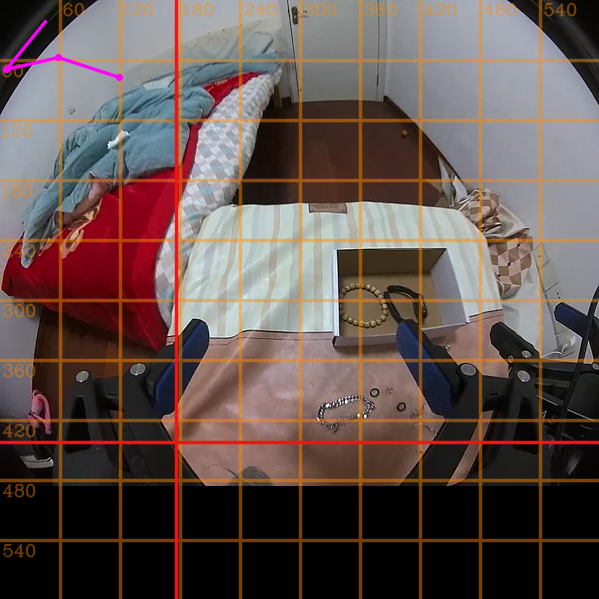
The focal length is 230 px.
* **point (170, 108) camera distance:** 0.621 meters
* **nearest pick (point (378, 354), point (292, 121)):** Point (378, 354)
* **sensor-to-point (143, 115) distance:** 0.624 meters
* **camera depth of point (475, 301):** 0.309 meters
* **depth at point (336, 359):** 0.293 meters
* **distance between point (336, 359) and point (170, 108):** 0.929 meters
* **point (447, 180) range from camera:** 0.784 meters
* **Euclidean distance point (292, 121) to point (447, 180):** 1.360 meters
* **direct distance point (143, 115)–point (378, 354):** 1.061 meters
